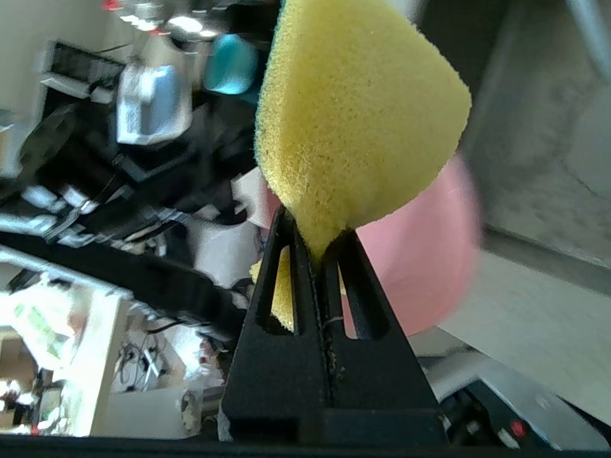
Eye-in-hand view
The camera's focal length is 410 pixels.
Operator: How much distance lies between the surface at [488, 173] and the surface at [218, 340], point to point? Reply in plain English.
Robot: About 53.2 cm.
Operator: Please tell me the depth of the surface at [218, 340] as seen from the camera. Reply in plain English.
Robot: It's roughly 72.3 cm from the lens.
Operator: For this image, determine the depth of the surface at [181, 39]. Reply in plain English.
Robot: 101.6 cm, roughly.
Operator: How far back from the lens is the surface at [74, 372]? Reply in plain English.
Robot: Estimated at 154.5 cm.
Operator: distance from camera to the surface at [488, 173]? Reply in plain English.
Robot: Around 67.3 cm.
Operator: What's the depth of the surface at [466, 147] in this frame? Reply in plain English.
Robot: Its depth is about 70.6 cm.
